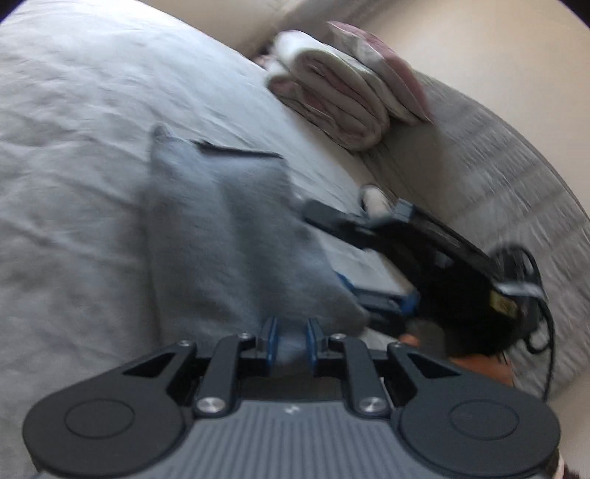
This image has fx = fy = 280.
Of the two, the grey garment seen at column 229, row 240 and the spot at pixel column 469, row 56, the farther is the spot at pixel column 469, row 56.
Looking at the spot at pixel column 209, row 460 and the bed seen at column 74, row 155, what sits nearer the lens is the spot at pixel column 209, row 460.
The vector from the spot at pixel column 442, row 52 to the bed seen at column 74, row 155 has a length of 1815 mm.
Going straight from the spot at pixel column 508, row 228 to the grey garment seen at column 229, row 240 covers 888 mm.
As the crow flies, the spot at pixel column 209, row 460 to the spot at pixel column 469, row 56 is 1774 mm.
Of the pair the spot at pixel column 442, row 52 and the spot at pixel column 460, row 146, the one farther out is the spot at pixel column 442, row 52.
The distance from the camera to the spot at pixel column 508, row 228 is 672 mm.
